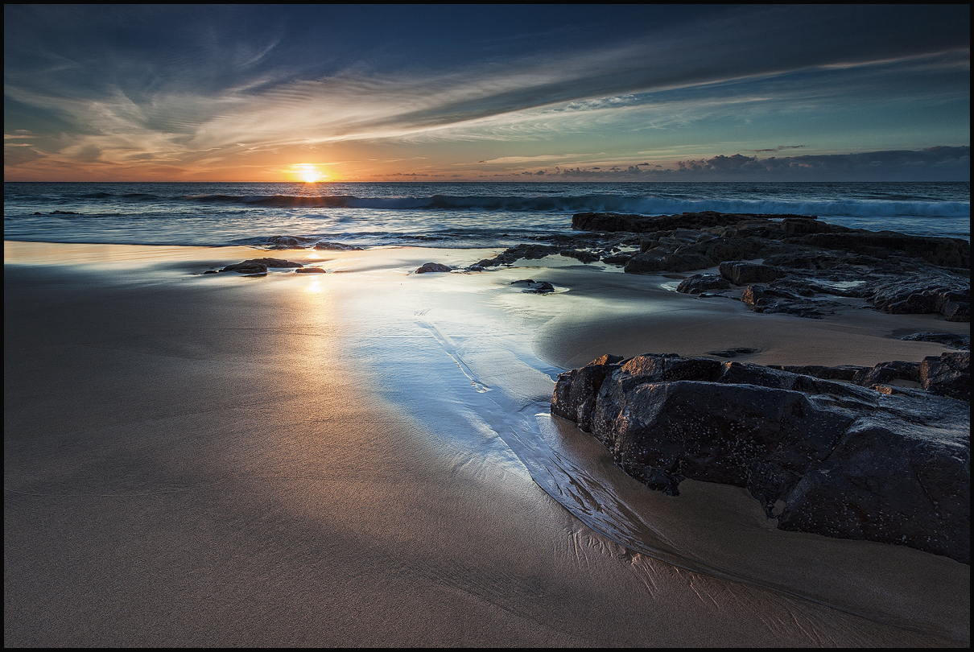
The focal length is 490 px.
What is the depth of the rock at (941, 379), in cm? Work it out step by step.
Opposite edges: (968, 350), (968, 402)
Actual size: about 21.6 cm
Size in the image = 402 - 350 = 52 px
Distance from the camera = focal length * actual size / size in the image = 490 * 21.6 / 52 = 203.5 cm
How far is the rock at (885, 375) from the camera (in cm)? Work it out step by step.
Opposite edges: (852, 378), (919, 371)
Actual size: about 33.8 cm
Size in the image = sqrt((919 - 852)^2 + (378 - 371)^2) = 67 px
Distance from the camera = focal length * actual size / size in the image = 490 * 33.8 / 67 = 247.2 cm
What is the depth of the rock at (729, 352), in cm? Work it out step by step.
Opposite edges: (710, 355), (756, 349)
Actual size: about 33.5 cm
Size in the image = sqrt((756 - 710)^2 + (355 - 349)^2) = 46 px
Distance from the camera = focal length * actual size / size in the image = 490 * 33.5 / 46 = 356.8 cm
